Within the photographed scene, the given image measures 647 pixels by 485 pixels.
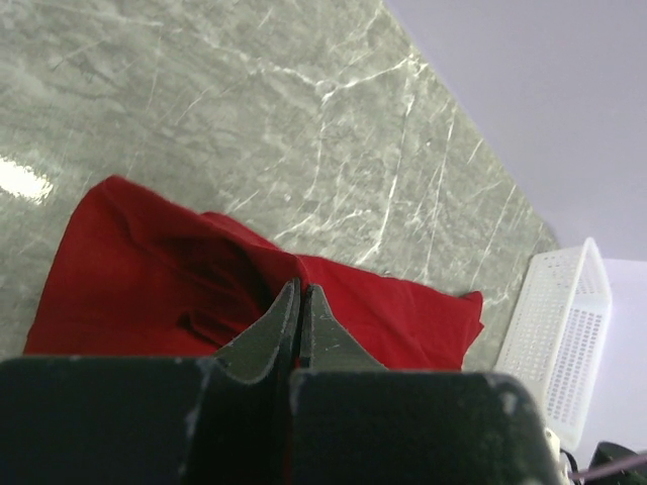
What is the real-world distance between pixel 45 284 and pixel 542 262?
802 millimetres

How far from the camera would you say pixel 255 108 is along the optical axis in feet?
1.182

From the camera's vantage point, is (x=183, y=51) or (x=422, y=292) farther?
(x=422, y=292)

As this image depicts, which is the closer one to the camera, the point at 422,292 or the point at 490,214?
the point at 422,292

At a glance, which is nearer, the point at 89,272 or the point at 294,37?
the point at 89,272

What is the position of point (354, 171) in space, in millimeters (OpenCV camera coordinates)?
(37, -84, 450)

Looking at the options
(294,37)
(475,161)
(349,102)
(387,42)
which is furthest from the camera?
(475,161)

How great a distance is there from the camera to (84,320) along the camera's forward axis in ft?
0.901

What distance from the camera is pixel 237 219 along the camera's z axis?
35.5 cm

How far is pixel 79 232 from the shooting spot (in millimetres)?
273

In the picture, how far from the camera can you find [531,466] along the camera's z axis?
1.13 inches

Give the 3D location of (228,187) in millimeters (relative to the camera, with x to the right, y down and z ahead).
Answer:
(-82, -51, 348)

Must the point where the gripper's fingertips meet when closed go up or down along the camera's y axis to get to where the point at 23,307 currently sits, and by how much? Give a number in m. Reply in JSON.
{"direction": "down", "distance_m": 0.023}

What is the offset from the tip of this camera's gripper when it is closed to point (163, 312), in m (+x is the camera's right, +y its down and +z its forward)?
(-0.118, 0.035, 0.158)

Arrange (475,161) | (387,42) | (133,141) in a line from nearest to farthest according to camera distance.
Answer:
(133,141)
(387,42)
(475,161)

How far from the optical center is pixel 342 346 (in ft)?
0.284

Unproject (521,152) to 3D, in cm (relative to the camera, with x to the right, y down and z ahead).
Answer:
(33.1, -15.5, 65.4)

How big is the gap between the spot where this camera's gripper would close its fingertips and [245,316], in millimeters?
196

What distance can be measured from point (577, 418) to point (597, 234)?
37.6cm

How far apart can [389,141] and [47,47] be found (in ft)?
1.151

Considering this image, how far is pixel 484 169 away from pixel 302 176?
15.25 inches

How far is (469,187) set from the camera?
0.624 metres

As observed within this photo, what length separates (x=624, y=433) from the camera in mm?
764

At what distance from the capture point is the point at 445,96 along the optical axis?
0.562m

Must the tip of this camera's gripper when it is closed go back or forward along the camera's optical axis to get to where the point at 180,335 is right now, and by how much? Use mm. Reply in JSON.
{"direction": "forward", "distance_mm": 165}

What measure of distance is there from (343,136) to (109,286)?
0.276 m

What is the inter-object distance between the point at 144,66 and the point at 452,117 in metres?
0.434
